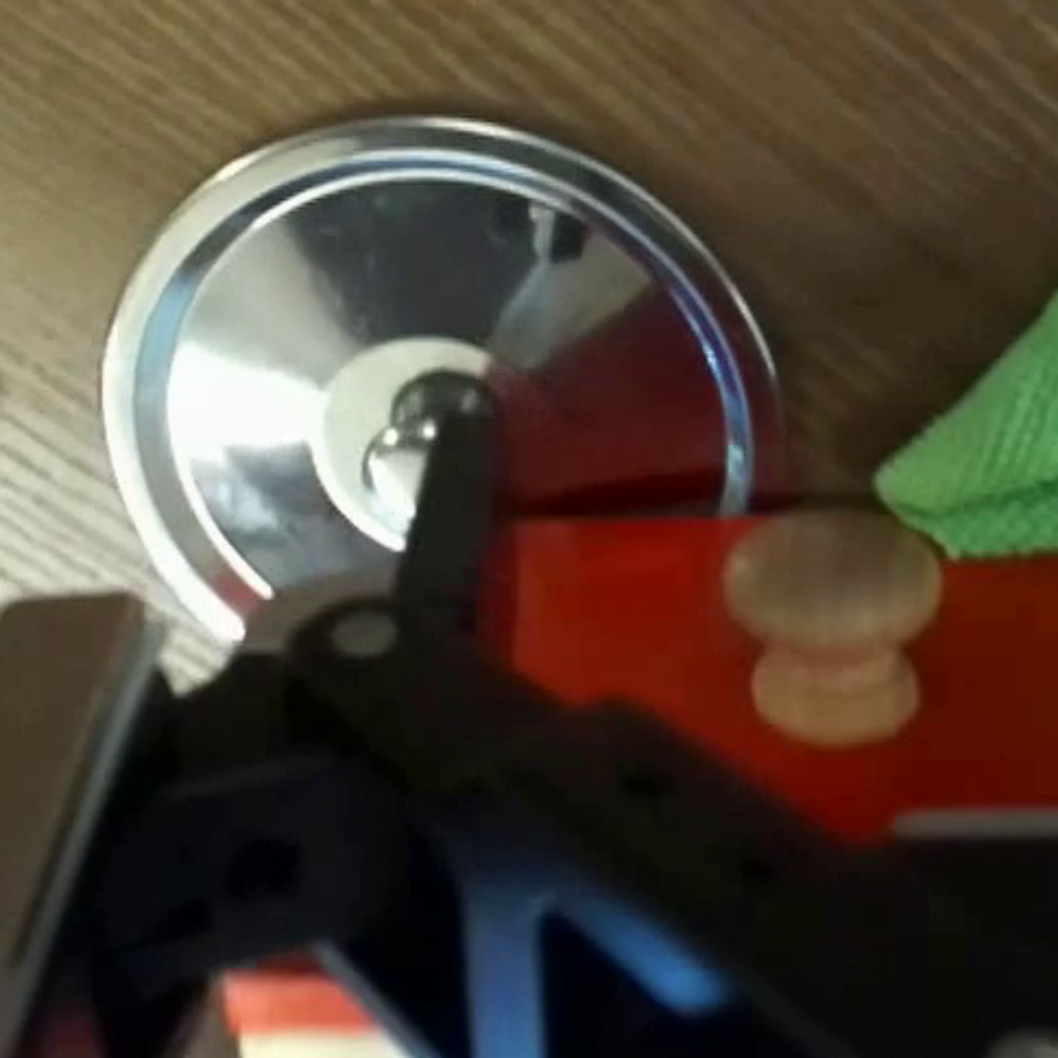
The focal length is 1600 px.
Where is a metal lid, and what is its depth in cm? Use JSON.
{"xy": [409, 258], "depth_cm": 22.2}
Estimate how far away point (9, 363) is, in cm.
23.8
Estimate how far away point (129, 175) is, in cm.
22.4
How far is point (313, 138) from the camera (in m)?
0.218
